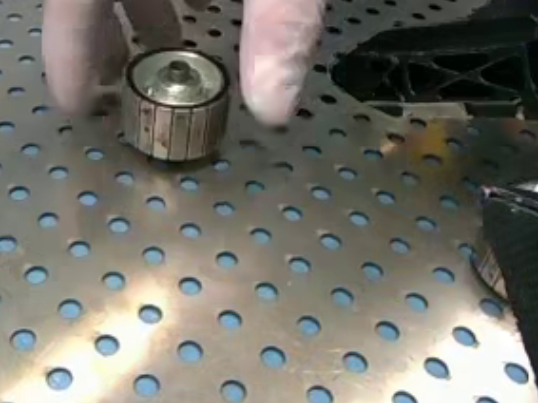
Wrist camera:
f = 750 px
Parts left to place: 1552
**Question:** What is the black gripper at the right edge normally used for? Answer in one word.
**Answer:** Grasping

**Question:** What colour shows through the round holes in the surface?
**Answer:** Light blue

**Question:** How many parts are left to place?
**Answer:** 1552 parts

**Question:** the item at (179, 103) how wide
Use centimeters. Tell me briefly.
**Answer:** About 3.4 cm across.

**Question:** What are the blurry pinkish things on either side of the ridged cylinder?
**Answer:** They are a person's fingers.

